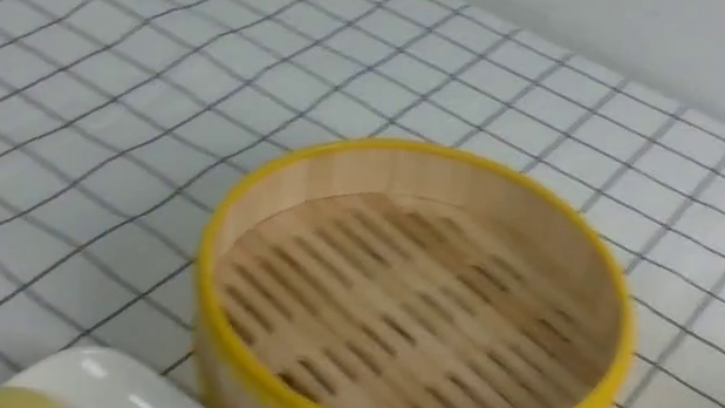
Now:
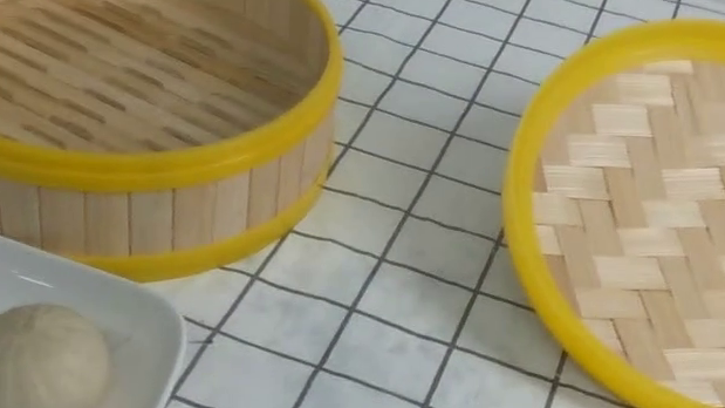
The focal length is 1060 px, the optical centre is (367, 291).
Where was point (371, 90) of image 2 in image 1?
[657, 343]
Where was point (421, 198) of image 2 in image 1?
out of view
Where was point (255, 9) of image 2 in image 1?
[559, 251]
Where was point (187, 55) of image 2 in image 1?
[485, 288]
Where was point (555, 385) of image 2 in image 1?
out of view
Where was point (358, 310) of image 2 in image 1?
out of view
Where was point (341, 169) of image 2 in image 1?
out of view
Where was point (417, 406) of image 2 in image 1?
out of view
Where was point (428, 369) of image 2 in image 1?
out of view
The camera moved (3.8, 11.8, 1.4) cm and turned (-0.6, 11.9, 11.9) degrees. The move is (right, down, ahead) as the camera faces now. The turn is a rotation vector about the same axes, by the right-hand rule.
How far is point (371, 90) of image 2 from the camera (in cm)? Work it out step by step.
Same point in image 1: (657, 343)
Lens distortion: small
Without the rotation = (657, 343) rotated by (0.6, -11.9, -11.9) degrees = (435, 294)
Disparity in y = 294 - 90 = 204 px
Pixels from centre = 294 - 291 = 3 px
Depth = (focal length * move down - pixels from centre * move ahead) / disparity = (1060 * 11.8 - 3 * 1.4) / 204 = (12508 - 4.2) / 204 = 12503.8 / 204 = 61.3 cm
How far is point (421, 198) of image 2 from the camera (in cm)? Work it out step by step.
Same point in image 1: out of view, so can't triangulate
Depth ≈ 55.2 cm
